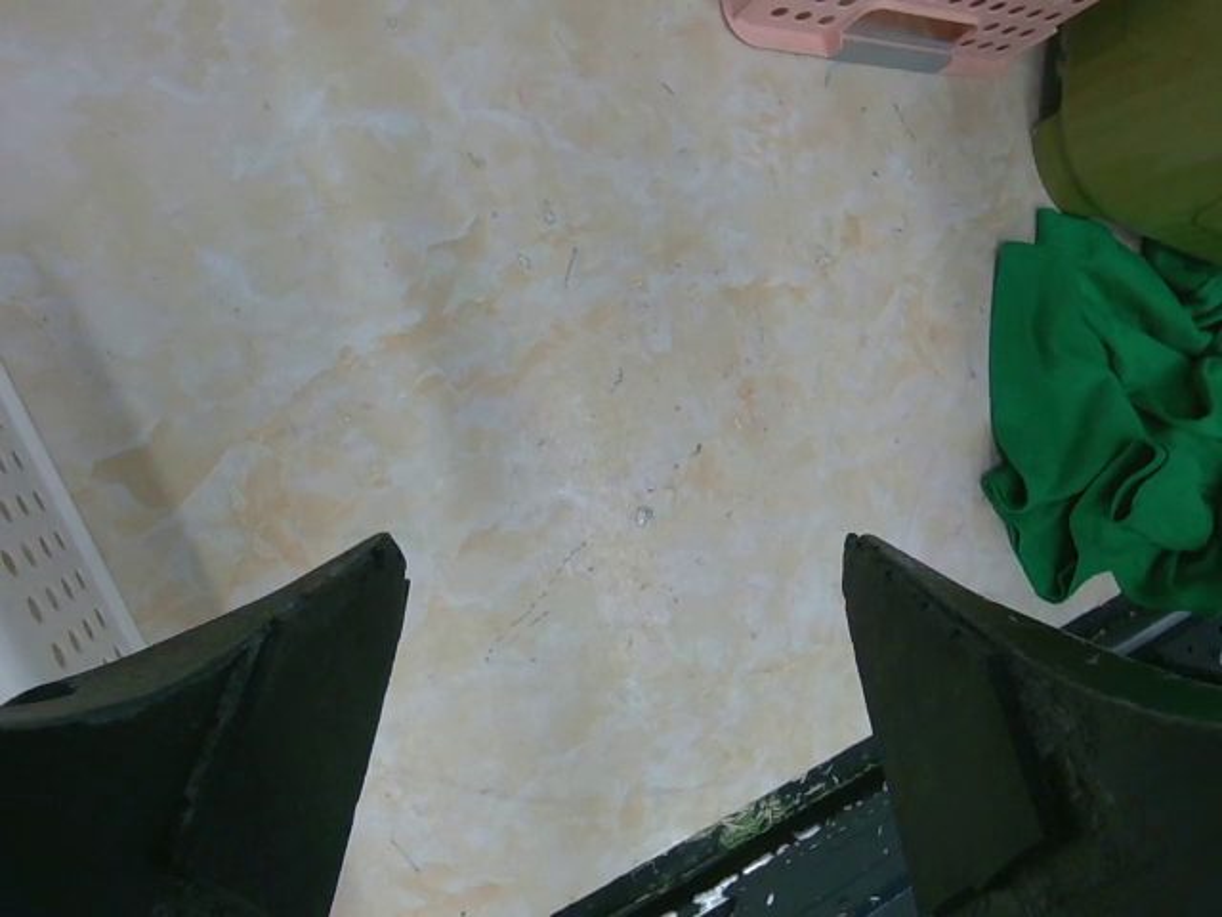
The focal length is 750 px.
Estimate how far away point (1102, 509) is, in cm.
45.8
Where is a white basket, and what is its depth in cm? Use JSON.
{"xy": [69, 625], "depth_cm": 22.9}
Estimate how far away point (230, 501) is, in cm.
28.5
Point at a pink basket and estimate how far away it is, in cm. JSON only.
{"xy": [930, 37], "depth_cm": 40.3}
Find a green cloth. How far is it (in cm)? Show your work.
Location: (1104, 342)
Edges: (1101, 226), (1101, 572)
Span in pixels = 572 - 226 = 346 px
Real span ≈ 22.1 cm
Depth = focal length × real span / span in pixels = 750 × 22.1 / 346 = 47.9 cm
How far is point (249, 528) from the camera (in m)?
0.29
